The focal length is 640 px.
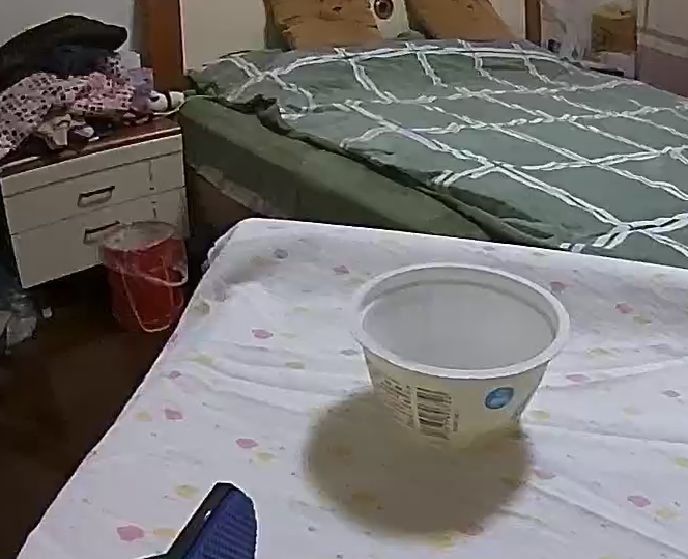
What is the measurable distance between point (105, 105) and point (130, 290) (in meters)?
0.553

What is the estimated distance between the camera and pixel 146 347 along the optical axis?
1748 mm

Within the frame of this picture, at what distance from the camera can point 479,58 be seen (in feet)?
7.681

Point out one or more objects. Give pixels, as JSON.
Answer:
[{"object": "white tub", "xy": [461, 359]}]

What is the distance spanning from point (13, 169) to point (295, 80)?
883 millimetres

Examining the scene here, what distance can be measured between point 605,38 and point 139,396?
362.5 cm

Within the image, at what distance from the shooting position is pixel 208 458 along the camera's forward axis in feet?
0.873

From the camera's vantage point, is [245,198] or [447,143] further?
[245,198]

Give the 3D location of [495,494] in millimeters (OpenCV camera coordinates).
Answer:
(60, 87, 242)

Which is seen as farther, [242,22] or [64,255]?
[242,22]

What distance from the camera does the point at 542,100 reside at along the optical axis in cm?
195.8

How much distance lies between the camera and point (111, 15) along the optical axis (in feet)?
6.602

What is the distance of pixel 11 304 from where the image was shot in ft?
5.779

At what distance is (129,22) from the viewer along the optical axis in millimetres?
2061

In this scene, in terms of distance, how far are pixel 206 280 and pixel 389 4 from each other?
237.8 cm

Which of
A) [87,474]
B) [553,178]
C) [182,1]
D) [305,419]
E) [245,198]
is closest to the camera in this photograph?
[87,474]

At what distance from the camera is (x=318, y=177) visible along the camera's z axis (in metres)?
1.379

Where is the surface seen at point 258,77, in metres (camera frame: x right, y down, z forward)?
(-0.286, -0.630, 1.929)
